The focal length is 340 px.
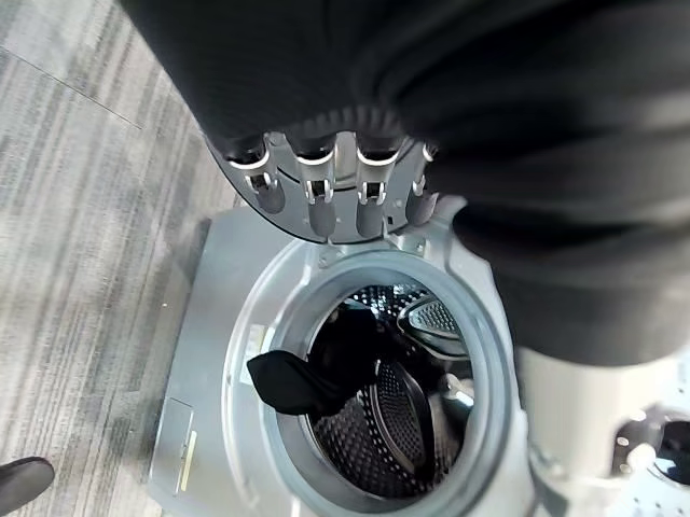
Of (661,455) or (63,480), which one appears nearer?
(661,455)

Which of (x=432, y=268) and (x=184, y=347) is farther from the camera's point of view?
(x=184, y=347)

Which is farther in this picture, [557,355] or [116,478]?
[116,478]

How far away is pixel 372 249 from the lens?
445 millimetres

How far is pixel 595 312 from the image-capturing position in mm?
63

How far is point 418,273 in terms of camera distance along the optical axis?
0.406m

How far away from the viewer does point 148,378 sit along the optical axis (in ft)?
1.932

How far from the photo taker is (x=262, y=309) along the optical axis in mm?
520

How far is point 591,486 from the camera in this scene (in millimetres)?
90

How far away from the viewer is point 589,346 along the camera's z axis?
6.7 centimetres

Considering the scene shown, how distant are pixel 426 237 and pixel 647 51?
37.6 cm

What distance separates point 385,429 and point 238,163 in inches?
27.57

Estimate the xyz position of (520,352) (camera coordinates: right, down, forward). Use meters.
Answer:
(0.041, 0.018, 0.083)

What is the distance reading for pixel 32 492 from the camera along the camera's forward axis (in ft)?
1.466

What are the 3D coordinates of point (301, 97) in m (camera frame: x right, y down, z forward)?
(-0.010, -0.036, 0.067)

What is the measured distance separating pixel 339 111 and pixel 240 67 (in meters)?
0.020

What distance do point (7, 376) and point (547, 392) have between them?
2.074 ft
